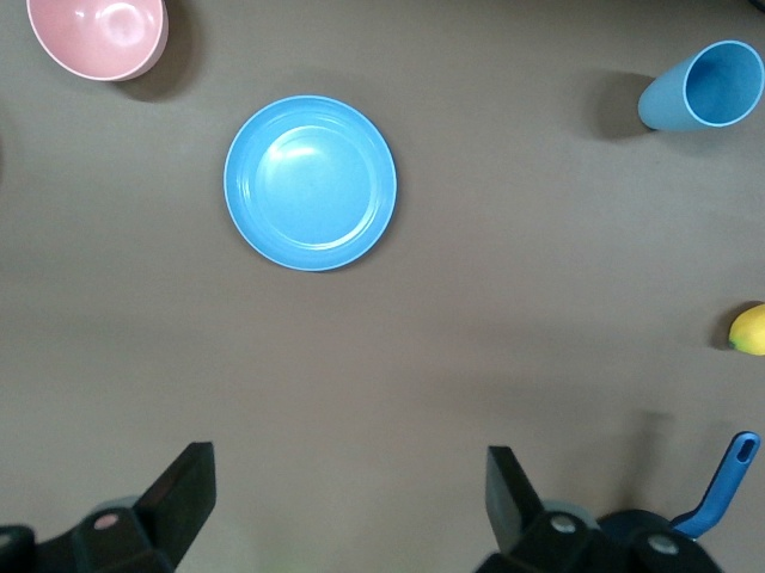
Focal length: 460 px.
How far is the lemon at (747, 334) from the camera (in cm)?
55.9
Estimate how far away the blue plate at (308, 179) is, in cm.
52.6
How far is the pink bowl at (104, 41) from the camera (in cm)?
47.1
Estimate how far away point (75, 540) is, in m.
0.10
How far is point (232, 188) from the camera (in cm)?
53.7
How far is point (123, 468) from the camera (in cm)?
62.5
